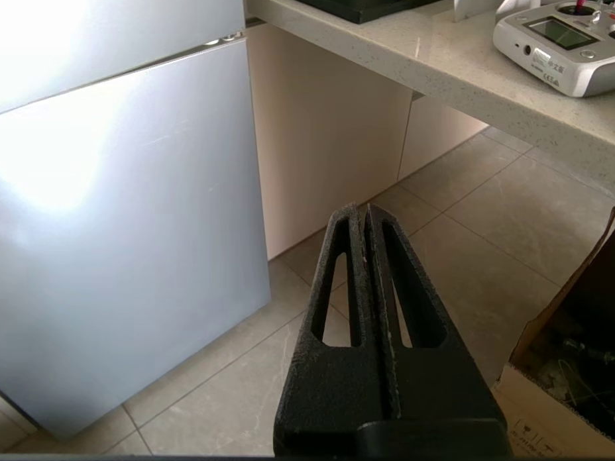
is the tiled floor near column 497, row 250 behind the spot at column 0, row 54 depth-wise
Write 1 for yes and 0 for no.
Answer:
1
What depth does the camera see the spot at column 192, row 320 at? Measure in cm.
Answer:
109.1 cm
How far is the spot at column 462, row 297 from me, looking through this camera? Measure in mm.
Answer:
1327 mm
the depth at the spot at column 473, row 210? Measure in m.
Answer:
1.590 m
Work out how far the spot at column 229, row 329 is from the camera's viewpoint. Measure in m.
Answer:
1.226 m
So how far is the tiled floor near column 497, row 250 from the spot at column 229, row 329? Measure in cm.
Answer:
92.9 cm
